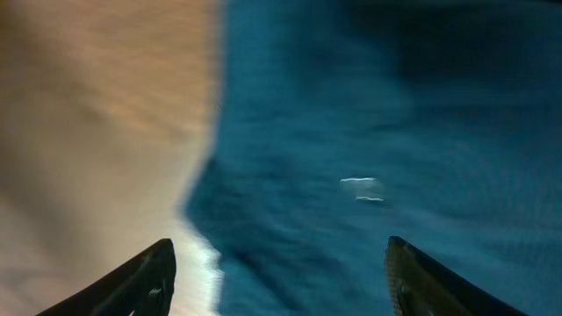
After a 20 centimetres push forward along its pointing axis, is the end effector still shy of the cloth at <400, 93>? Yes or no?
No.
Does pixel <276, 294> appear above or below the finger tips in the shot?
Below.
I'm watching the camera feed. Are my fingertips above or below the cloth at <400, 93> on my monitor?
Below.
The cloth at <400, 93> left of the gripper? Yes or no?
No.
